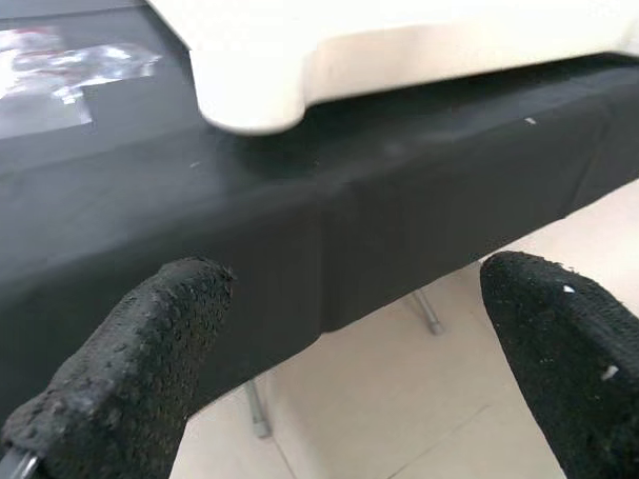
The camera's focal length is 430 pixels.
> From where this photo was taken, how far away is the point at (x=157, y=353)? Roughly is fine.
7 centimeters.
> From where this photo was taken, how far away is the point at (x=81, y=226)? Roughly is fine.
17 centimeters.
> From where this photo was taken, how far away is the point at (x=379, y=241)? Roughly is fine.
23 centimeters.
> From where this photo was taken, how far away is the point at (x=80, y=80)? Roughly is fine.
25 centimeters.
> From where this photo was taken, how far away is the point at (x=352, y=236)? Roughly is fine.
22 centimeters.
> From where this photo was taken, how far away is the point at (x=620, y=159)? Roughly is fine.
33 centimeters.
